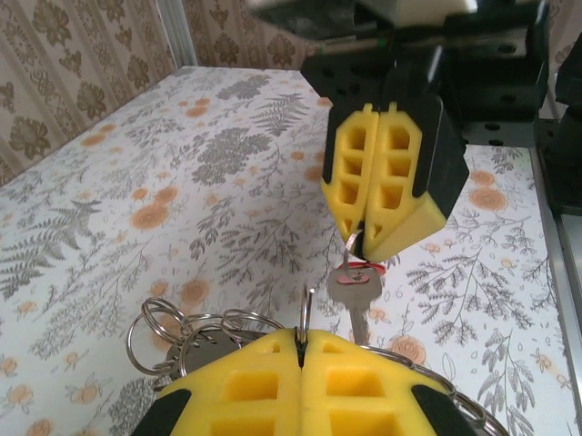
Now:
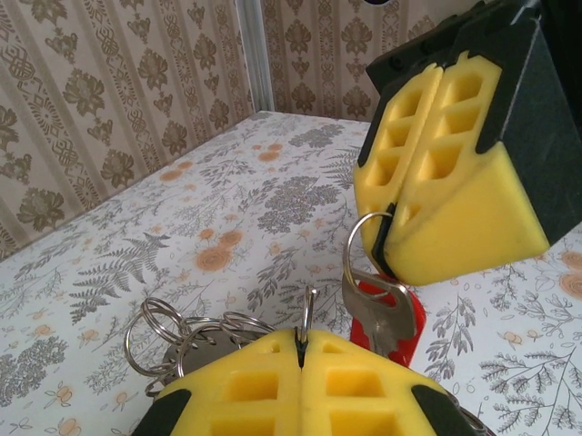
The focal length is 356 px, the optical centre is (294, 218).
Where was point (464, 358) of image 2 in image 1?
[393, 271]
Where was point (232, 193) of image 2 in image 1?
[162, 151]
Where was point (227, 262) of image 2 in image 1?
[165, 218]
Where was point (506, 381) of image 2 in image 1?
[427, 284]
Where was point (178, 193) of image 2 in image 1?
[104, 157]
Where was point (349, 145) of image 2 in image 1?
[277, 94]
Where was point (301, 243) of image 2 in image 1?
[238, 191]
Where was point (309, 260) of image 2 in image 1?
[247, 205]
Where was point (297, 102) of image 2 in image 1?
[221, 54]
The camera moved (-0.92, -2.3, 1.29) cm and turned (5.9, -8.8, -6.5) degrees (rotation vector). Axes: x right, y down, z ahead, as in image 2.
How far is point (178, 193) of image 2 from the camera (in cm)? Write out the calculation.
Same point in image 1: (104, 157)
Lens distortion: small
Corrected for the turn = (104, 157) rotated by (-5.9, 8.8, 6.5) degrees = (177, 180)
Disparity in y = 180 - 193 = -13 px
Pixels from centre = 180 - 218 = -38 px
Depth = (focal length · move down - pixels from centre · move ahead) / disparity = (356 · (-2.3) - (-38) · 1.29) / (-13) = (-818.8 - (-49.02)) / (-13) = -769.78 / (-13) = 59.2 cm
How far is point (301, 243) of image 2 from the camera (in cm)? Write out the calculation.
Same point in image 1: (238, 191)
Lens distortion: small
Corrected for the turn = (238, 191) rotated by (-5.9, 8.8, 6.5) degrees = (294, 225)
Disparity in y = 225 - 243 = -18 px
Pixels from centre = 225 - 218 = 7 px
Depth = (focal length · move down - pixels from centre · move ahead) / disparity = (356 · (-2.3) - 7 · 1.29) / (-18) = (-818.8 - 9.03) / (-18) = -827.83 / (-18) = 46.0 cm
